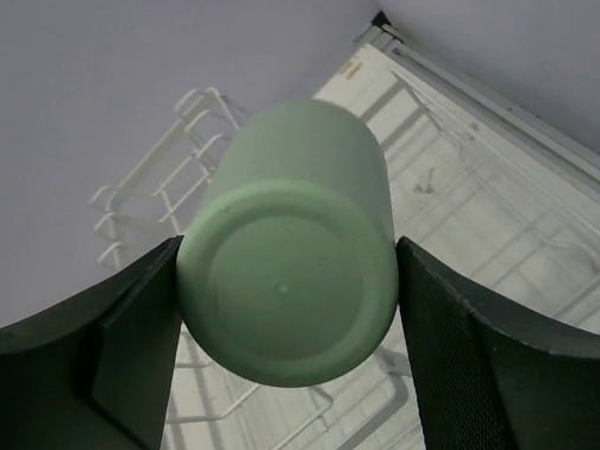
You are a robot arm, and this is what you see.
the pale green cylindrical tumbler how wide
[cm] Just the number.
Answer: 5.1
